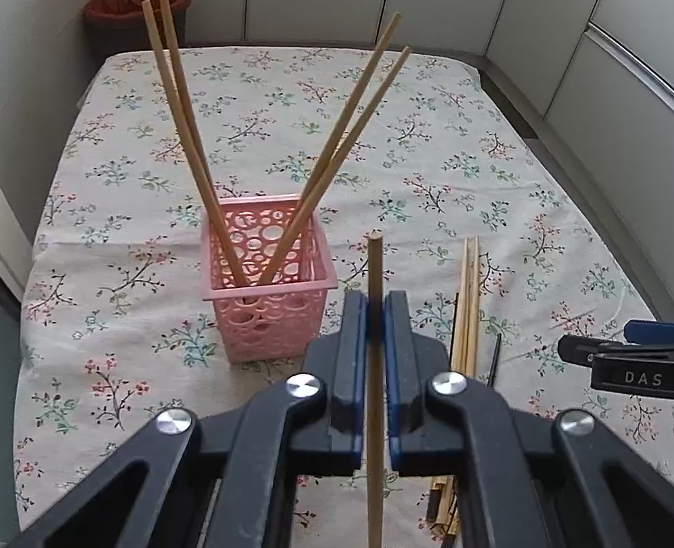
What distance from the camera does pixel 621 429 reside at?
0.287 meters

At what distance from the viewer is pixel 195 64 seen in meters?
0.507

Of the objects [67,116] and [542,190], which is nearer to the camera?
[542,190]

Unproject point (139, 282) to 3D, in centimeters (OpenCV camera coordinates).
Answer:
(-16.7, 1.2, 32.5)

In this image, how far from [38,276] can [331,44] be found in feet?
3.508

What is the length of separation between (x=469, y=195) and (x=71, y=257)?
410 mm

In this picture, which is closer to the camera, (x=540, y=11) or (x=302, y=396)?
(x=302, y=396)

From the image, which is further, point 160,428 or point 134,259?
point 134,259

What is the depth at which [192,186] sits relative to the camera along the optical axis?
0.390 m

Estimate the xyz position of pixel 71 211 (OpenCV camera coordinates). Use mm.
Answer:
(-264, -49, 347)

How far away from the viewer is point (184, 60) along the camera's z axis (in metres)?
0.508

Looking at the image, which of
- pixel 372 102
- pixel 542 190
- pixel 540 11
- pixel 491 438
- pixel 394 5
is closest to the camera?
pixel 491 438

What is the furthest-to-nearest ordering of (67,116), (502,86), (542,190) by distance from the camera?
(502,86) → (67,116) → (542,190)

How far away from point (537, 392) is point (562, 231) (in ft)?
0.676

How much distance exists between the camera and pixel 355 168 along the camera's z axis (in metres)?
0.439

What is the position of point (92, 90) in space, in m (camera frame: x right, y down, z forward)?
(-0.336, -0.226, 0.449)

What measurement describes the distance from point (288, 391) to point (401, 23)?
4.122 ft

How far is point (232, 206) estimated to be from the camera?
0.263 metres

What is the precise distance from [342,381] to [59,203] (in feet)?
1.302

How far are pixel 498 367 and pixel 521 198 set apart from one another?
8.84 inches

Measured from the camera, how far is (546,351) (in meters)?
0.333

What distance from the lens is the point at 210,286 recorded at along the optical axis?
0.223 metres

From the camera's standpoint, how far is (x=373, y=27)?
1.062 m
